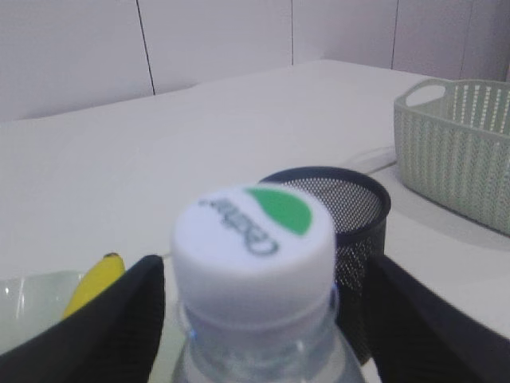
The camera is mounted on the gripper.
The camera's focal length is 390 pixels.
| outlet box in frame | N |
